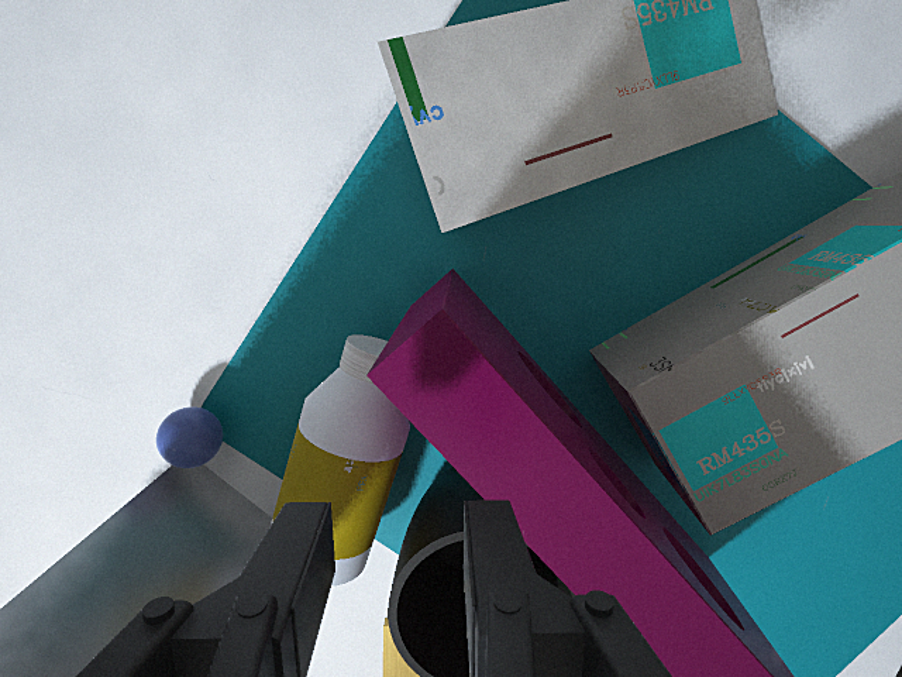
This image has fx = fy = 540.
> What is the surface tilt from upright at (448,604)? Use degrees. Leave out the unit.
6
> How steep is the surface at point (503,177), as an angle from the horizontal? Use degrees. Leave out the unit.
24
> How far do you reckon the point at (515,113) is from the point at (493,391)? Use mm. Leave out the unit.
111
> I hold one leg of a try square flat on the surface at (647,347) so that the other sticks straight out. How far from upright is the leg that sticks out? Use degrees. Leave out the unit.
90
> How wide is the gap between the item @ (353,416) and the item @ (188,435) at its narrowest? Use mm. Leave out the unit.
38
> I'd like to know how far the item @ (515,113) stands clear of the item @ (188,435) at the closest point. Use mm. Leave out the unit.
151
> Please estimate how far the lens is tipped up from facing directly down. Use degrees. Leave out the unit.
13
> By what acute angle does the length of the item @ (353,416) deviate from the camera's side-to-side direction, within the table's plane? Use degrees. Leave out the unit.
72
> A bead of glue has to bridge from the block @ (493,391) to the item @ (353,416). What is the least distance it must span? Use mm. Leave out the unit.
12
